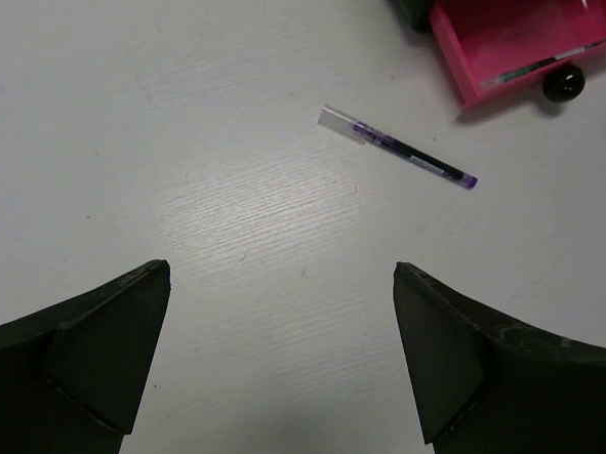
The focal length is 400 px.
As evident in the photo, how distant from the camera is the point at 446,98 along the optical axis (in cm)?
35.4

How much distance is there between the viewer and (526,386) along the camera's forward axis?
6.4 centimetres

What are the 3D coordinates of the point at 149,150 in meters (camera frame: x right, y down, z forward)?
(-0.125, -0.062, 0.322)

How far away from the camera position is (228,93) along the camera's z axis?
33.7 centimetres

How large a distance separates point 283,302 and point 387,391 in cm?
10.3

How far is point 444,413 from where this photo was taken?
3.90 inches

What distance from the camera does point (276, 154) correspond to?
33.1 centimetres

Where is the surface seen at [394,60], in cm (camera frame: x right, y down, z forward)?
(8.1, -14.7, 35.6)

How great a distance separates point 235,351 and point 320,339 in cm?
6.5

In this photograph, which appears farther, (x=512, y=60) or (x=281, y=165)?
(x=512, y=60)

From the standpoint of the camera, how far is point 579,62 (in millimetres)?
353

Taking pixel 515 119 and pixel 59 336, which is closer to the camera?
pixel 59 336

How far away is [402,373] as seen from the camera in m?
0.309

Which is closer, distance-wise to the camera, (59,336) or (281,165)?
(59,336)

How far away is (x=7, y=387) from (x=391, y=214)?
11.56 inches

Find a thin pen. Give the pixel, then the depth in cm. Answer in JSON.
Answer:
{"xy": [542, 65], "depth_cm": 34.3}

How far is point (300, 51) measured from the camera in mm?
350

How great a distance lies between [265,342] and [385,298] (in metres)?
0.099
